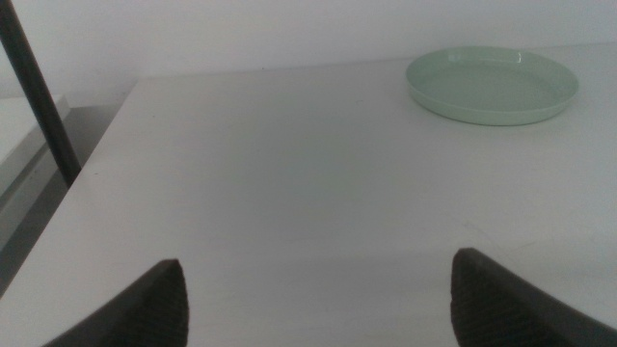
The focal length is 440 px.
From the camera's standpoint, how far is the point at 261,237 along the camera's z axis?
331 mm

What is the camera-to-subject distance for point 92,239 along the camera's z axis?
340 mm

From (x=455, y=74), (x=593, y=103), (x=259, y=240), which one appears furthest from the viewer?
(x=455, y=74)

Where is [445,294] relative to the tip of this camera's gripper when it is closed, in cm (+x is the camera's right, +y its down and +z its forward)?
(8.3, 4.5, 15.7)

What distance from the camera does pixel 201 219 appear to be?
35.4 cm

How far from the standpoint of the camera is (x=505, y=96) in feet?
1.659

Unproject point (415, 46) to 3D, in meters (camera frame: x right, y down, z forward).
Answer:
(0.150, -0.178, 0.616)

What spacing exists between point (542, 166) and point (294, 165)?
222 mm

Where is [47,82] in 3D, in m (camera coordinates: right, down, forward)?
(-0.362, -0.127, 0.611)

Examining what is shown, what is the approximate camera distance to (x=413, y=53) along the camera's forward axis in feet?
2.039

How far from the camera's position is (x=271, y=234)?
0.334m

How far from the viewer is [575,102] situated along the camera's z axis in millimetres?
489

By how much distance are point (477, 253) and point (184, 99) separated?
500mm

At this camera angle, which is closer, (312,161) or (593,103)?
(312,161)

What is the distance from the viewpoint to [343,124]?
18.72 inches

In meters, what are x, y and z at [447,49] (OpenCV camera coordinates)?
(0.189, -0.168, 0.594)

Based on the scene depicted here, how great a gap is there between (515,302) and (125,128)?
1.587 ft

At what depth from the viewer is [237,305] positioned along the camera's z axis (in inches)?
10.97

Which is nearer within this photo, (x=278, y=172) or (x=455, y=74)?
(x=278, y=172)

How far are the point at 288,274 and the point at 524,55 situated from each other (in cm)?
45.3

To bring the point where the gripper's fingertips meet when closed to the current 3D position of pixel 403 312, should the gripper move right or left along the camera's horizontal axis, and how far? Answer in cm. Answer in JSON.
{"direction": "right", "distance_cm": 5.4}

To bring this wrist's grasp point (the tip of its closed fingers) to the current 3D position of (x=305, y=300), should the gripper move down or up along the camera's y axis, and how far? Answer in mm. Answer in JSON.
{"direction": "down", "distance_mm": 50}

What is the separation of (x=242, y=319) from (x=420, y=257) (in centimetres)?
12.8

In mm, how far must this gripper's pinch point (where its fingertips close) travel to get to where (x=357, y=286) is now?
173

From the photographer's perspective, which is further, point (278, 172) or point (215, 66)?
point (215, 66)

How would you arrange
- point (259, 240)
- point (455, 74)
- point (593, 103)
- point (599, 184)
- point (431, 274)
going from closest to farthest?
point (431, 274) → point (259, 240) → point (599, 184) → point (593, 103) → point (455, 74)
